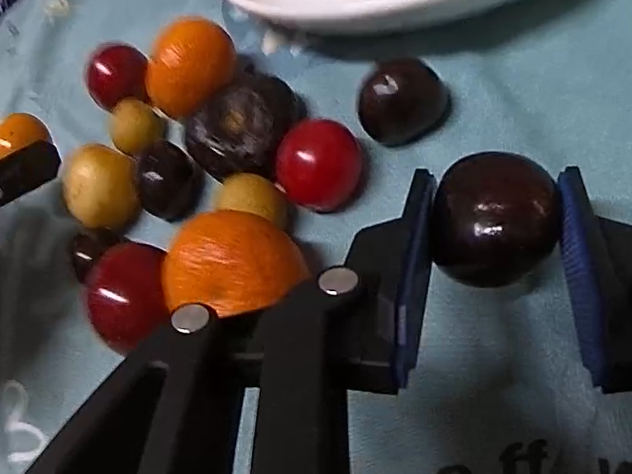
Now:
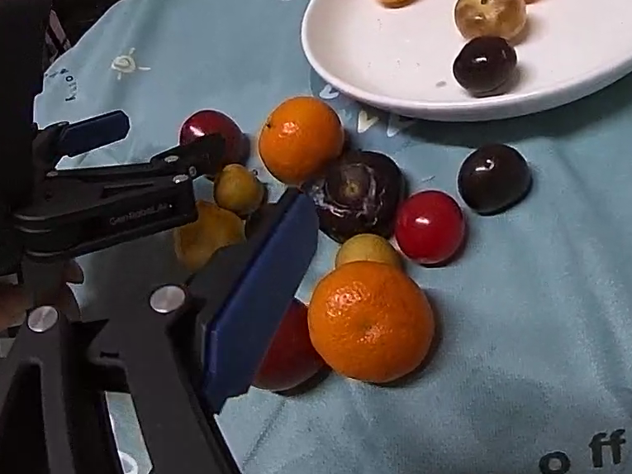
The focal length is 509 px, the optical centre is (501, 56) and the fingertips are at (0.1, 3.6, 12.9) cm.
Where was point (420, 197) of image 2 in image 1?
[306, 127]
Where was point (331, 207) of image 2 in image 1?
[212, 143]
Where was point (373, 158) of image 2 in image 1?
[266, 83]
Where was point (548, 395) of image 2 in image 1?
[450, 388]
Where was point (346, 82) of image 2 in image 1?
out of view
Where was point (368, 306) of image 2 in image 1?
[219, 268]
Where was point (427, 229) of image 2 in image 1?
[311, 167]
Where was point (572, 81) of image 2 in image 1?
out of view
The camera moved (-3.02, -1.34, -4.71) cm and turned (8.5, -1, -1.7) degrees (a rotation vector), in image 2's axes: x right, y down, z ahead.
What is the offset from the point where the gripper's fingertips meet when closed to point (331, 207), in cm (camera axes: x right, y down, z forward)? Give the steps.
Match in image 1: (212, 143)
Lens distortion: too large to triangulate
Depth ≈ 20.6 cm
Right of the camera ≈ -7.4 cm
Down from the camera ≈ 6.6 cm
Offset = (right, down, depth) − fingertips = (-7.4, 6.6, 20.6) − (0.1, 3.6, 12.9) = (-7.5, 3.0, 7.7) cm
Between the fingers? no
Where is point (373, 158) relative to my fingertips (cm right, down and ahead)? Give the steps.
Match in image 1: (266, 83)
Lens distortion: too large to triangulate
Depth ≈ 22.6 cm
Right of the camera ≈ -5.9 cm
Down from the camera ≈ 4.7 cm
Offset = (right, down, depth) − fingertips = (-5.9, 4.7, 22.6) − (0.1, 3.6, 12.9) = (-6.0, 1.1, 9.7) cm
Between the fingers? no
